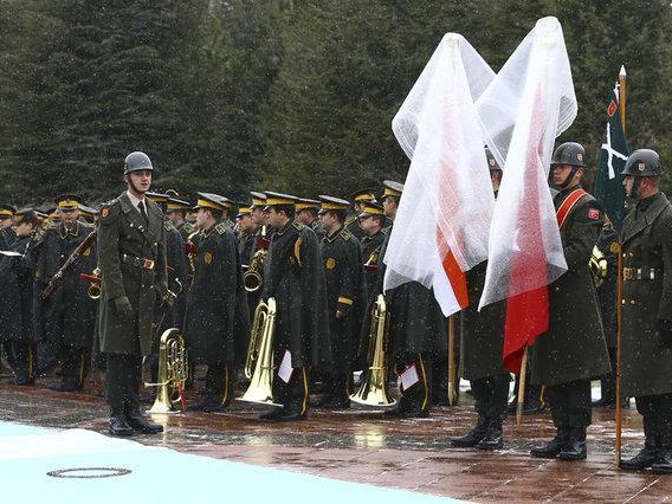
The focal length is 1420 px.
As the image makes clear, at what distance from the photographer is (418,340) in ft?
44.0

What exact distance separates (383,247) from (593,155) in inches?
937

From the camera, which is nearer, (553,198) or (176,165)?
(553,198)

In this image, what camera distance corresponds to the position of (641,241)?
9.94m

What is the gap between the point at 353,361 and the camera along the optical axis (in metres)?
15.2

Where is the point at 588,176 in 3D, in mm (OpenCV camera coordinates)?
(6734, -2003, 37733)

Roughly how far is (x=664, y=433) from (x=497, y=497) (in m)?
1.75

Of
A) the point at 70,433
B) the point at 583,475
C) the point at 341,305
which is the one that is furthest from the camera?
the point at 341,305

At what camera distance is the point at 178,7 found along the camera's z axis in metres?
46.1

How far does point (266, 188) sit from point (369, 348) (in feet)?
100.0

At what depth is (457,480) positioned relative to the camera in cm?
933

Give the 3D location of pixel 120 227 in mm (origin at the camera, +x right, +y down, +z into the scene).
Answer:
(-1833, -206, 12028)

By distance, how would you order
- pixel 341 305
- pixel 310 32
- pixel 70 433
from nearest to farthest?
1. pixel 70 433
2. pixel 341 305
3. pixel 310 32

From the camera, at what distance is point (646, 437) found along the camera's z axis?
9.99 m

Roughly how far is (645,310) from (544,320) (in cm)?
76

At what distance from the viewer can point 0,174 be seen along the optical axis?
149 feet

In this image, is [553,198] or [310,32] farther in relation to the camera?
[310,32]

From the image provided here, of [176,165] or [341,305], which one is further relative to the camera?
[176,165]

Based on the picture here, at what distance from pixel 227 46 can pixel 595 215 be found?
42657 mm

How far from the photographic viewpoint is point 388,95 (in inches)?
1673

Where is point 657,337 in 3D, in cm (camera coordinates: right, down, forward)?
(223, 60, 984)

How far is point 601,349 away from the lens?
10323mm

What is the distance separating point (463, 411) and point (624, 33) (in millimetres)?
26174
